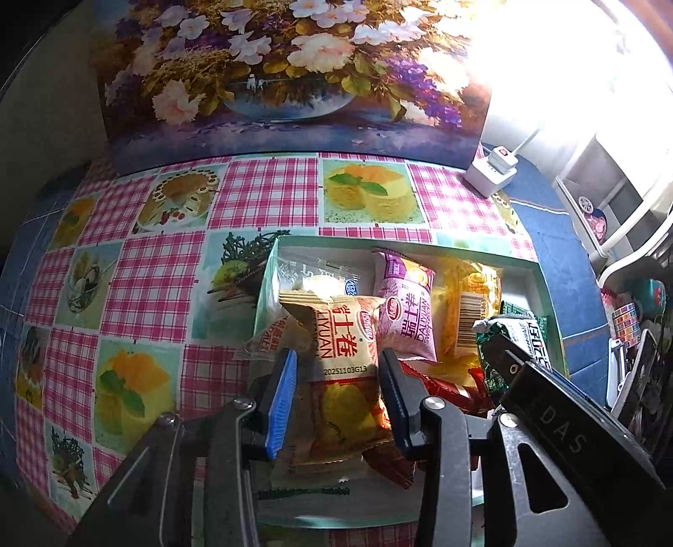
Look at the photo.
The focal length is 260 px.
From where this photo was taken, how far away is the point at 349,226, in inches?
around 10.6 in
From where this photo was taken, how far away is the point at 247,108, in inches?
around 10.4 in
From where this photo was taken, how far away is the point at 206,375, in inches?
around 7.5 in
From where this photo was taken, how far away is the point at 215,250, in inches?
around 9.7 in
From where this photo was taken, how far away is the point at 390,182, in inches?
around 12.0 in
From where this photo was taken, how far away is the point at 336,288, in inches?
around 7.6 in
